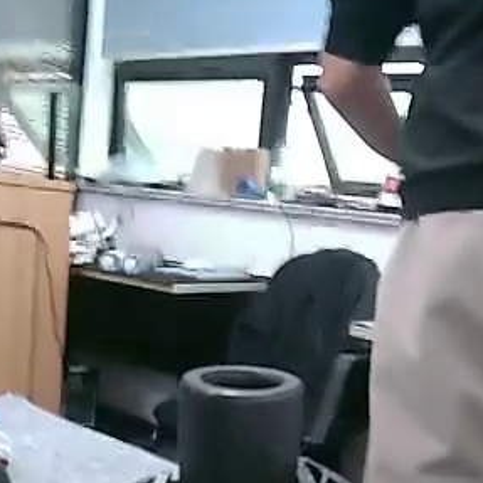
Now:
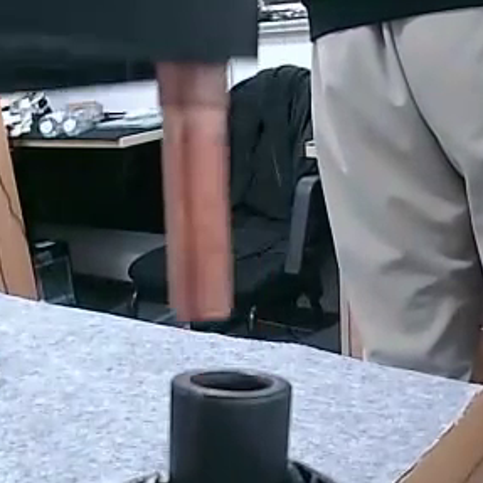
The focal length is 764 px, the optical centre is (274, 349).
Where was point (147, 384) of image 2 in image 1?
out of view
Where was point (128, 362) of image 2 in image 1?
out of view
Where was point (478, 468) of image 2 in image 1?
out of view
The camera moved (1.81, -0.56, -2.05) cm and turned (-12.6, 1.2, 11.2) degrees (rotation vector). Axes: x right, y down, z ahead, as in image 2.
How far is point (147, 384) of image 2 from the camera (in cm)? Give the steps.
In image 1: out of view, so can't triangulate
Estimated depth ~ 48.1 cm
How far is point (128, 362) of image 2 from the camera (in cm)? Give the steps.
In image 1: out of view, so can't triangulate
Estimated depth ~ 51.3 cm
